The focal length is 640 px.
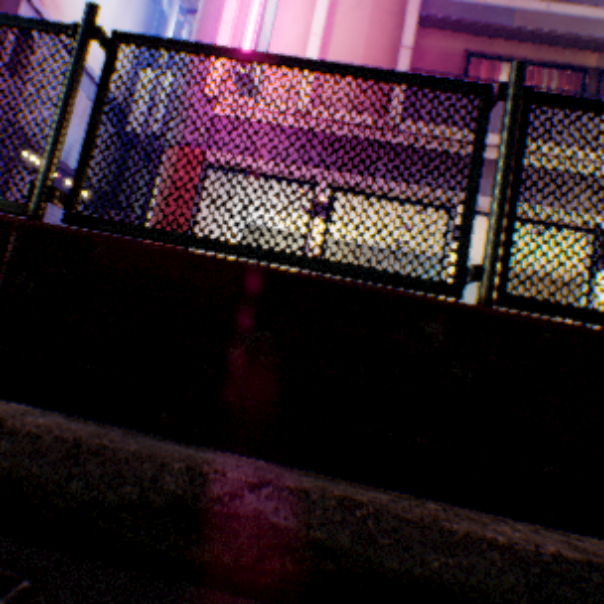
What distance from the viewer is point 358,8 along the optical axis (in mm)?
13623

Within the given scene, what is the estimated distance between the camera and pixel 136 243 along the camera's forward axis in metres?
2.71

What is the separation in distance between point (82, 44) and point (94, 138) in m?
0.51

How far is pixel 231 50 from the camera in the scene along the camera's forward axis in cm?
343

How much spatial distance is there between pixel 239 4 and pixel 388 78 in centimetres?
1181

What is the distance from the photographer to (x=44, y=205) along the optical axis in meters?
3.20

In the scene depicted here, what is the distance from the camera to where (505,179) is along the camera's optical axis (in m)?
3.13

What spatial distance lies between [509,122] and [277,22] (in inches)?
469

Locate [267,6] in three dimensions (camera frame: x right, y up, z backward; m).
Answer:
(-0.71, 5.95, -12.11)

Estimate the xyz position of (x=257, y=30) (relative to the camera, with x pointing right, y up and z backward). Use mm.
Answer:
(-888, 5351, -11885)

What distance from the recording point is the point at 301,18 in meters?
13.6

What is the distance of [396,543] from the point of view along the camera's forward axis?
223 centimetres

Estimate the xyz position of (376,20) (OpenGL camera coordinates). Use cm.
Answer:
(164, 627, -1360)

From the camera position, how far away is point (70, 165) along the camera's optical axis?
17367 millimetres

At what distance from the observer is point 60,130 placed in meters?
3.21

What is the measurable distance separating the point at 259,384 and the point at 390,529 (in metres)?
0.75

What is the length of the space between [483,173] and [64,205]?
11419 millimetres

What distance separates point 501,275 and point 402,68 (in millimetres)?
11212
